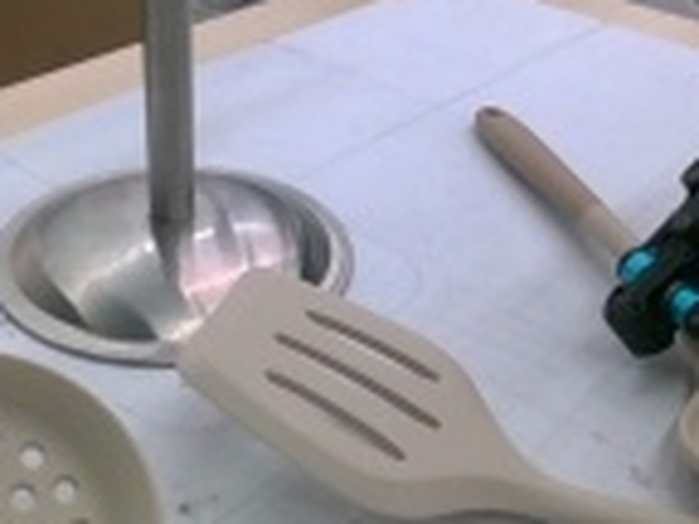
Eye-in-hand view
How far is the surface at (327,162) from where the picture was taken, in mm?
~517 millimeters.
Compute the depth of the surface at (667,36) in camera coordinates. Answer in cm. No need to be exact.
~70 centimeters.
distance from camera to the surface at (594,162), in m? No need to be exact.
~0.53 meters.
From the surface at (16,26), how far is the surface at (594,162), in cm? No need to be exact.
~152 centimeters.
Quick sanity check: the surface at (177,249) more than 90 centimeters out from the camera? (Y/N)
N.
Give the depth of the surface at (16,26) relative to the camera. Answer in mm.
~1828 millimeters.
